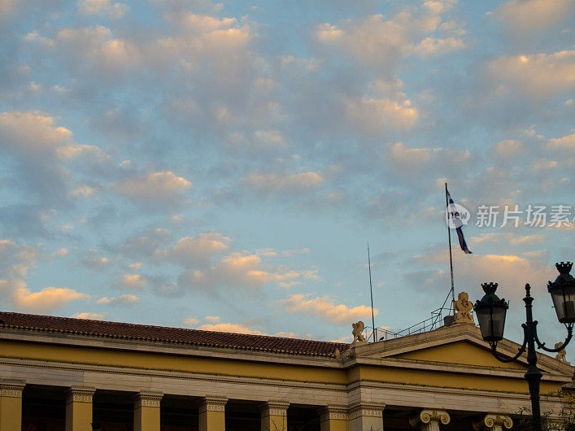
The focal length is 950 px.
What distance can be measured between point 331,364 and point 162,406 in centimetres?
769

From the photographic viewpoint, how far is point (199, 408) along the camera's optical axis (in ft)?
130

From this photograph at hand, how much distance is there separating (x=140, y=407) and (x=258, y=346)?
6.08m

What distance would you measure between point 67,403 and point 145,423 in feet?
10.2

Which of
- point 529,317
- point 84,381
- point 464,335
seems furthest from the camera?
point 464,335

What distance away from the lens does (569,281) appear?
1810 cm

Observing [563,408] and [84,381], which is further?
[563,408]

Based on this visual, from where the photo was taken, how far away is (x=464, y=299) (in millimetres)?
44512

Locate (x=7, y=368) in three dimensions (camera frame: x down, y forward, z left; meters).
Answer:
(5.69, 35.46, 10.39)

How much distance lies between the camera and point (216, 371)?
130ft

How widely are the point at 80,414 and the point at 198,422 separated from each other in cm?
845

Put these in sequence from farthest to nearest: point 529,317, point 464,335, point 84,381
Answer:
point 464,335, point 84,381, point 529,317

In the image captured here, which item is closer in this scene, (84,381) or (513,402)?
(84,381)

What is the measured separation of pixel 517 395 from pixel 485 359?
225cm

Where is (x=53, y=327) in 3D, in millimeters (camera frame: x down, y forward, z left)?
(4415, 37665, 9245)

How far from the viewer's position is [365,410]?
4074 centimetres

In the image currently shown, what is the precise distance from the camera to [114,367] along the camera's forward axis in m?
37.5

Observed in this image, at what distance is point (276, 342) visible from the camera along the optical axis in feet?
144

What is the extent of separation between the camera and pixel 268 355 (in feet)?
133

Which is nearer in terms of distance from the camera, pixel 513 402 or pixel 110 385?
pixel 110 385

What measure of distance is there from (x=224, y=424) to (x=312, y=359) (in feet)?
15.4

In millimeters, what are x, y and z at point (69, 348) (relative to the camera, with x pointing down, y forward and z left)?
(5136, 36841, 8417)

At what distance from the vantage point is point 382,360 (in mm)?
41601
